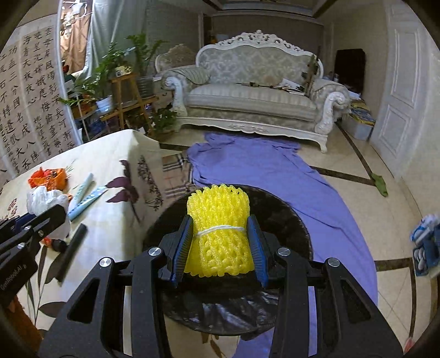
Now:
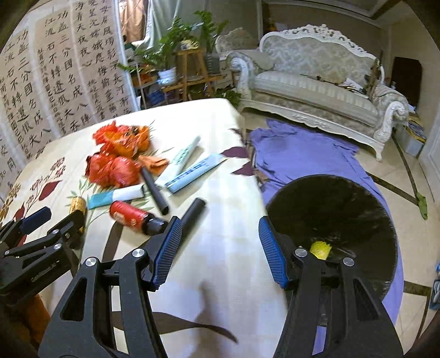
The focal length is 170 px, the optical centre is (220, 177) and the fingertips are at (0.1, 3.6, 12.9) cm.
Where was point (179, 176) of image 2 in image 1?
[74, 208]
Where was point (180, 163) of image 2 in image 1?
[77, 197]
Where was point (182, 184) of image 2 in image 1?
[75, 214]
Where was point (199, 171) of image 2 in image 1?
[86, 203]
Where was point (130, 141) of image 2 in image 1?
[50, 183]
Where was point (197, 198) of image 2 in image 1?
[81, 224]
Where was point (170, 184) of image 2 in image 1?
[68, 215]
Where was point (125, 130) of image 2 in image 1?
[48, 174]
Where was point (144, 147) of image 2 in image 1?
[62, 186]
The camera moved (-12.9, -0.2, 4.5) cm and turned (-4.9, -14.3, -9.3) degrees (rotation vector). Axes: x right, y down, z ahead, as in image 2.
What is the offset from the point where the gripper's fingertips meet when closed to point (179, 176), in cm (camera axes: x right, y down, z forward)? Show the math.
Match in image 1: (74, 208)
Lens distortion: too large to triangulate
Depth ≈ 19.3 cm
Right of the camera ≈ -4.8 cm
Down from the camera ≈ -0.2 cm
Offset = (right, down, depth) − fingertips = (-4.8, -0.2, 19.3) − (0.1, 3.6, 12.9) = (-4.9, -3.8, 6.4) cm
Between the fingers? no
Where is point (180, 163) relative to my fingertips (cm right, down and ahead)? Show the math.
Match in image 1: (77, 197)
Lens distortion: too large to triangulate
Depth ≈ 21.6 cm
Right of the camera ≈ -5.3 cm
Down from the camera ≈ -1.9 cm
Offset = (right, down, depth) − fingertips = (-5.3, -1.9, 21.6) − (0.1, 3.6, 12.9) = (-5.4, -5.5, 8.7) cm
Between the fingers? no
